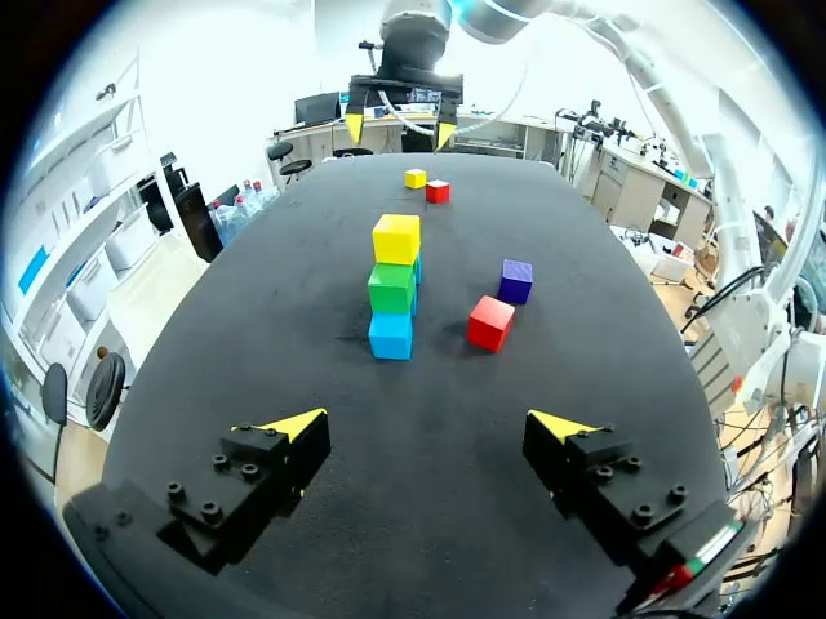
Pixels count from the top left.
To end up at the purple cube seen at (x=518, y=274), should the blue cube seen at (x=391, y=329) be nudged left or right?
right

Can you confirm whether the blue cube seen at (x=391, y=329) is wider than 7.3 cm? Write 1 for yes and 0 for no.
0

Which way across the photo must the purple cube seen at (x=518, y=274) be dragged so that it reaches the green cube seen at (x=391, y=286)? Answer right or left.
left

